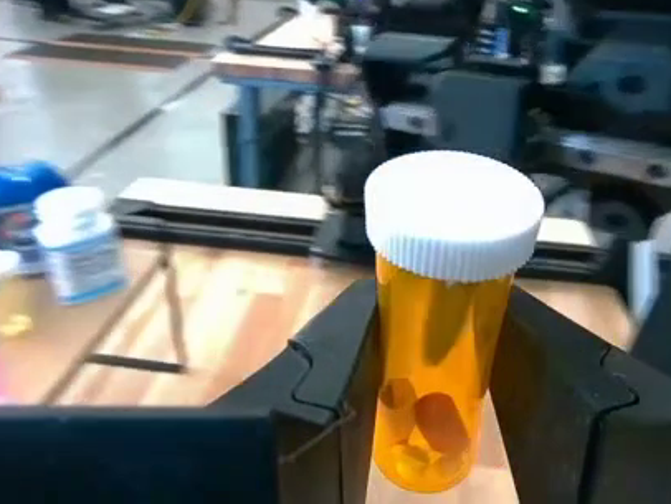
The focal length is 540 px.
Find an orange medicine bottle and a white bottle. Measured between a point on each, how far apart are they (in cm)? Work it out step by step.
Orange medicine bottle: at (452, 204), depth ≈ 8.4 cm
White bottle: at (75, 232), depth ≈ 40.2 cm
Offset in the image plane ≈ 25.0 cm
Depth offset = 40.2 - 8.4 = 31.8 cm
Distance = √(offset in the image plane² + depth offset²) = √(25.0² + 31.8²) = 40.5 cm
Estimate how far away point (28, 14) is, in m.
5.195
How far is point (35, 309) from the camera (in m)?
0.412
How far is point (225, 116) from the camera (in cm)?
224.3
